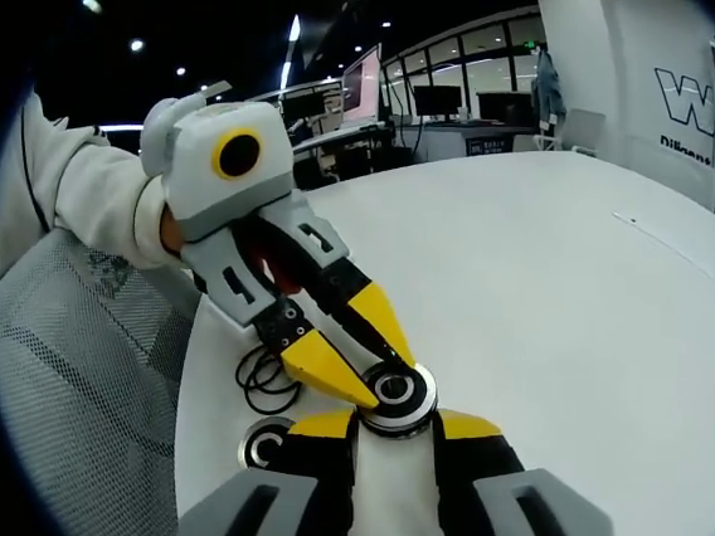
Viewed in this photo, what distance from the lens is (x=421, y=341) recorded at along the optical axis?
0.164 metres

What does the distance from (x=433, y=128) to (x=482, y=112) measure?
147.3 cm

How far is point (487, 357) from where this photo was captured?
0.139 metres

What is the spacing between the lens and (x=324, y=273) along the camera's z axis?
138 mm

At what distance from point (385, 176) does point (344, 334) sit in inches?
17.79

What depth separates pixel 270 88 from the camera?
442.5cm

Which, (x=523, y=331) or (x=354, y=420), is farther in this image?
(x=523, y=331)

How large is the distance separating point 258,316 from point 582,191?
0.532 meters

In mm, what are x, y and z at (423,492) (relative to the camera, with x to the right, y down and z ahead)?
(26, 100, 85)

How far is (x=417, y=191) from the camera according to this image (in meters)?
0.429

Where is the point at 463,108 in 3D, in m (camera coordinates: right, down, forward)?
(0.904, -1.465, 1.956)

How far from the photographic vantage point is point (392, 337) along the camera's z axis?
0.412 feet

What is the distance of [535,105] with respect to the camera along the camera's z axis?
1636mm

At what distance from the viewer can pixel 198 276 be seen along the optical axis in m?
0.124

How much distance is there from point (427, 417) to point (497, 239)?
0.687 feet

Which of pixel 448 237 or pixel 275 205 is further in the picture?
pixel 448 237

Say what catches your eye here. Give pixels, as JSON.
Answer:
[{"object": "black rubber ring", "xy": [399, 394]}]
